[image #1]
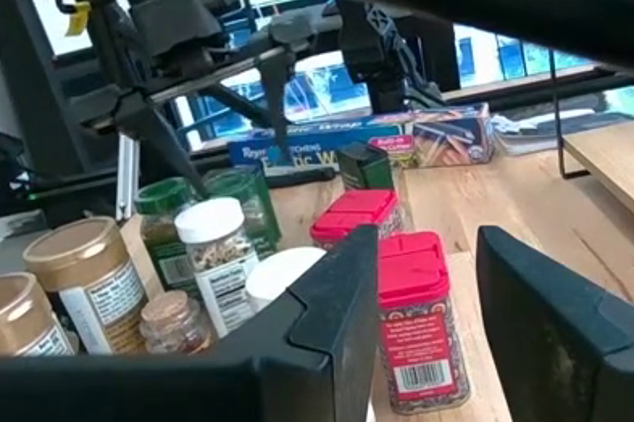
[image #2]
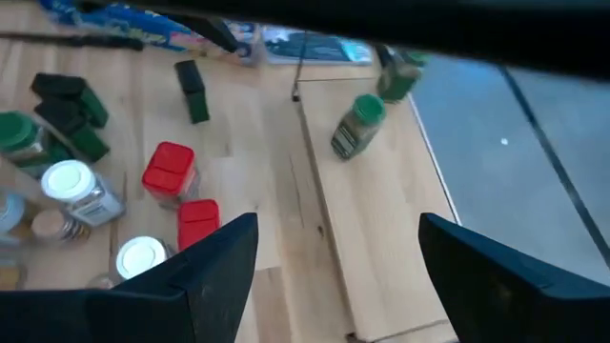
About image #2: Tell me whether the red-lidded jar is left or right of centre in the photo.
left
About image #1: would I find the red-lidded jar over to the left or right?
right
